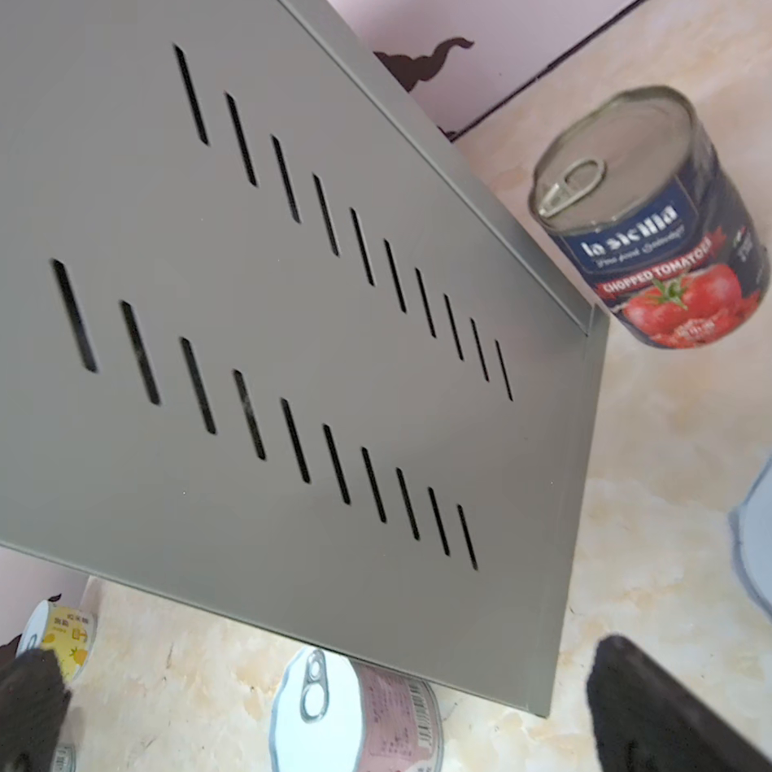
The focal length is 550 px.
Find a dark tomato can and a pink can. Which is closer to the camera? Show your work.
Dark tomato can: at (635, 201), depth ≈ 22.8 cm
Pink can: at (354, 716), depth ≈ 27.1 cm
Compare the depths: 22.8 < 27.1
Closer to the camera: dark tomato can
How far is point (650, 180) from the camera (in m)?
0.228
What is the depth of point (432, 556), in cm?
22.4
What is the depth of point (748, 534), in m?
0.187
